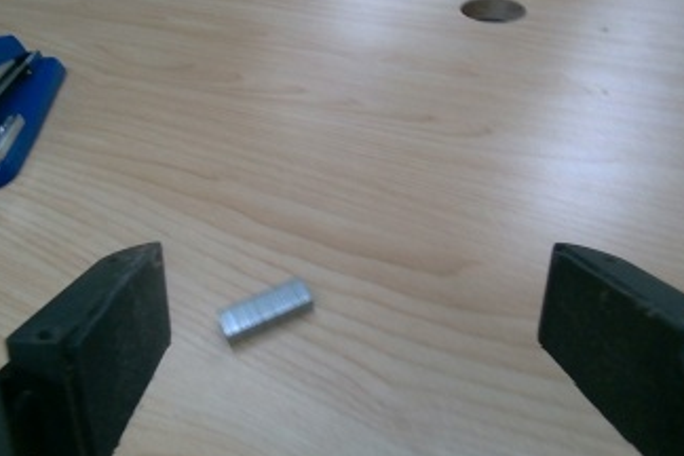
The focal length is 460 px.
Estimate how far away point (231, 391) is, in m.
0.164
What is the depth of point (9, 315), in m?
0.194
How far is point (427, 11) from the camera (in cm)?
36.4
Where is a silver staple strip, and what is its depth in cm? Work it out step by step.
Pixel: (279, 302)
Opposite edges: (223, 327), (308, 291)
Size in pixels = sqrt((308 - 223)**2 + (327 - 291)**2) = 92 px
Real size ~ 3.6 cm
Distance = focal length * real size / size in pixels = 460 * 3.6 / 92 = 18.0 cm
